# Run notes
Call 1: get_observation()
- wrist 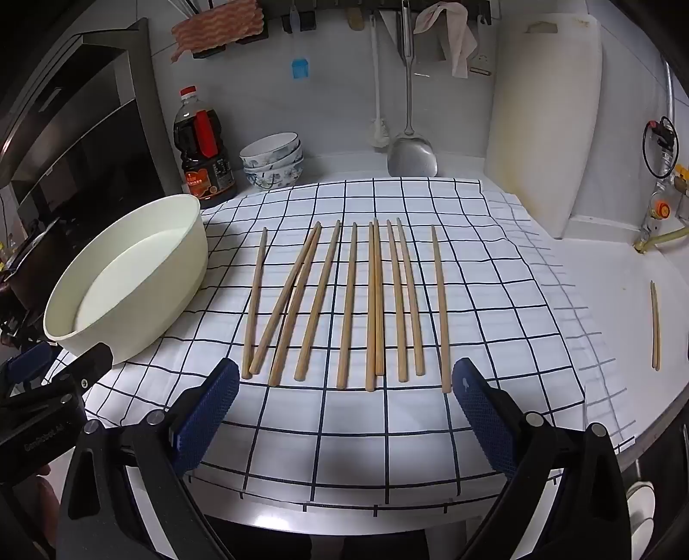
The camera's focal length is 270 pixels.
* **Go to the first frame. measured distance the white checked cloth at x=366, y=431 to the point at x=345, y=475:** 0.036 m
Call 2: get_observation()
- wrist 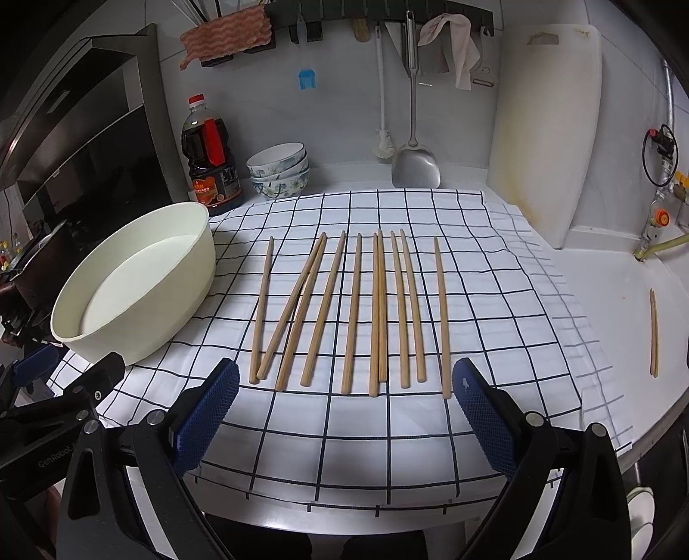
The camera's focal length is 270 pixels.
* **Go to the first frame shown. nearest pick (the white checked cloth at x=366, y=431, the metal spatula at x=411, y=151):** the white checked cloth
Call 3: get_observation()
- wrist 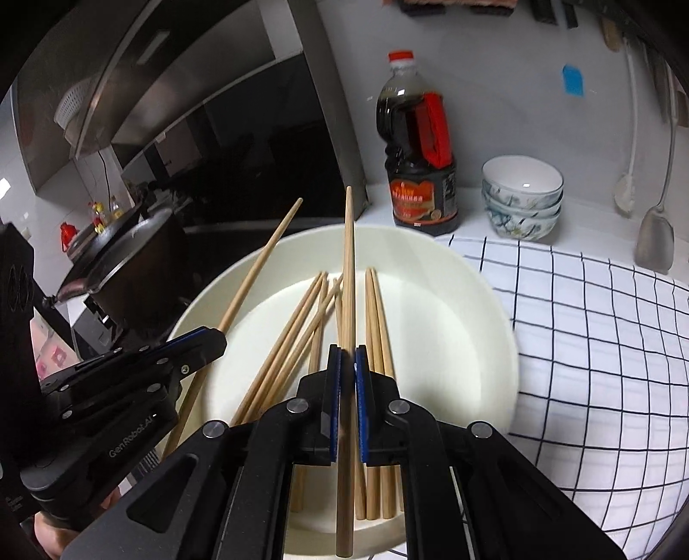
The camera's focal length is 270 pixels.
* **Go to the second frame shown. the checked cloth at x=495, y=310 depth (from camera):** 0.254 m
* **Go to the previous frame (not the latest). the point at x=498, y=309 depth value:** 0.253 m
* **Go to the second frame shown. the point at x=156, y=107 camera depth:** 0.352 m
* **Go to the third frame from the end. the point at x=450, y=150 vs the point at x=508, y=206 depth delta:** 0.120 m
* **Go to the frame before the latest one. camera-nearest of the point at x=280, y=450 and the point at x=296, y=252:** the point at x=280, y=450
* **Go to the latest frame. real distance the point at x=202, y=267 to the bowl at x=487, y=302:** 0.365 m
